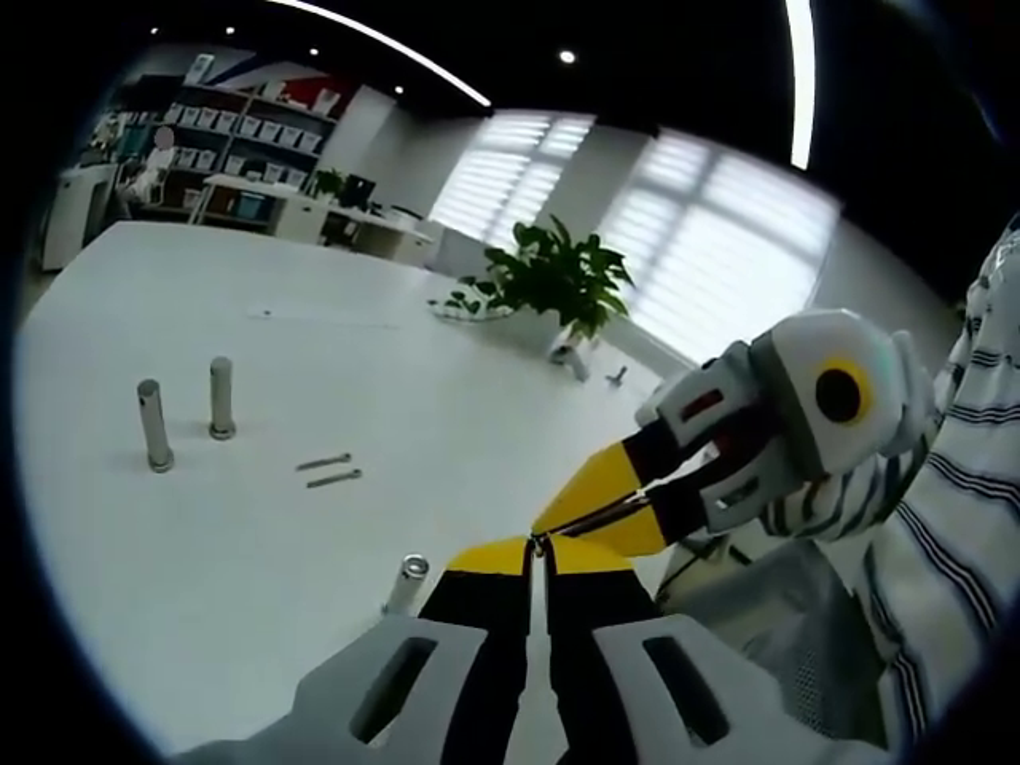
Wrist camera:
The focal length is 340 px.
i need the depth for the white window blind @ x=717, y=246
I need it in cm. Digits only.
207.2
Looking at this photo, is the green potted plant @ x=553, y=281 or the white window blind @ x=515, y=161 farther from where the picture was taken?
white window blind
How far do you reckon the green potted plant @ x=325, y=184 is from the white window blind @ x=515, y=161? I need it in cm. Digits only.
201.0
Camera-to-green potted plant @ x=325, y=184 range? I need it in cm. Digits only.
223.8
